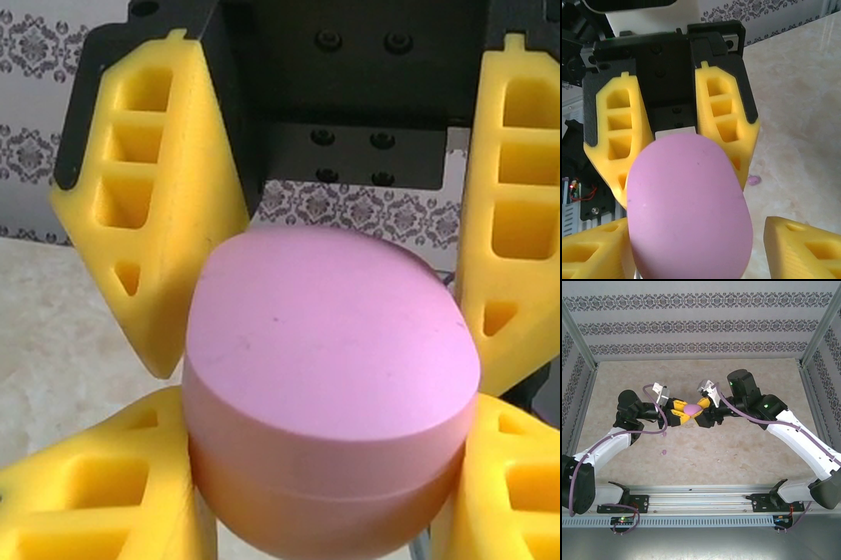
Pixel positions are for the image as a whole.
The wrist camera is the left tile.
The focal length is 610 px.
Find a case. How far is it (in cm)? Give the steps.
Location: (331, 376)
Edges: (183, 375), (470, 419)
Size in pixels = √((470 − 183)² + (419 − 375)²) = 290 px
Real size ≈ 3.6 cm
Distance = focal length × real size / size in pixels = 610 × 3.6 / 290 = 7.6 cm
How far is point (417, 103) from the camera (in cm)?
15.1
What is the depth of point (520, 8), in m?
0.11
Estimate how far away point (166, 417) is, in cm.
8.0
